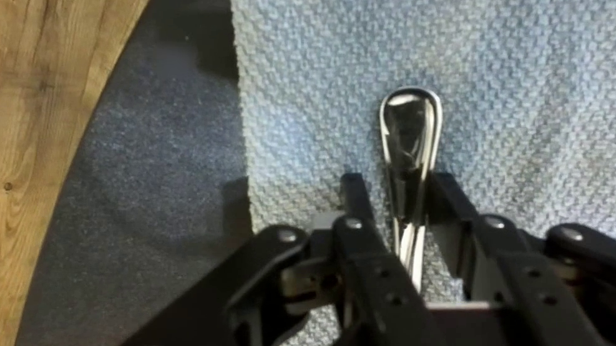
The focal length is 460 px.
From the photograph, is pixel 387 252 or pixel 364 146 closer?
pixel 387 252

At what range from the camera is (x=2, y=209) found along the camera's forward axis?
1.023 m

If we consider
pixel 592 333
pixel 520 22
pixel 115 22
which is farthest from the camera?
pixel 115 22

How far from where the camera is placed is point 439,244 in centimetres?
16.0

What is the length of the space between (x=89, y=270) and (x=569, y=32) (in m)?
0.209

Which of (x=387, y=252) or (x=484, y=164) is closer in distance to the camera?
(x=387, y=252)

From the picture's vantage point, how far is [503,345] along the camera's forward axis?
8.6 centimetres

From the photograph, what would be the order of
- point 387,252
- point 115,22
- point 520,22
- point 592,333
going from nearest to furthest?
point 592,333, point 387,252, point 520,22, point 115,22

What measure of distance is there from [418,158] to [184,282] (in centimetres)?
10.7

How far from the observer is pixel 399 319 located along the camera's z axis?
82 millimetres

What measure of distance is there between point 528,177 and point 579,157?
0.069 ft

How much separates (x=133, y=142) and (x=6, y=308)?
1.127 m

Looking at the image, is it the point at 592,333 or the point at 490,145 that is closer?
the point at 592,333

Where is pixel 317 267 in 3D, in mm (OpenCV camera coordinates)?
(2, 24, 119)

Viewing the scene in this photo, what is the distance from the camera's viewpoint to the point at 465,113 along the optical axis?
0.171m

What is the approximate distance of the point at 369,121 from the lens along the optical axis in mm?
172

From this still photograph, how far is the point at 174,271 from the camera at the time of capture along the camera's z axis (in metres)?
0.190

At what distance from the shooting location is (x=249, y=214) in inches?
7.23

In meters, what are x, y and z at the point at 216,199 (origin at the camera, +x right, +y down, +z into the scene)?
(-0.037, 0.011, 0.184)

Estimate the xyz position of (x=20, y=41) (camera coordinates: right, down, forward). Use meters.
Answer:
(-0.598, -0.275, 0.964)

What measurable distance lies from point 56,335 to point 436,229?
0.538 ft

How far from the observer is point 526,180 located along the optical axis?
175 mm
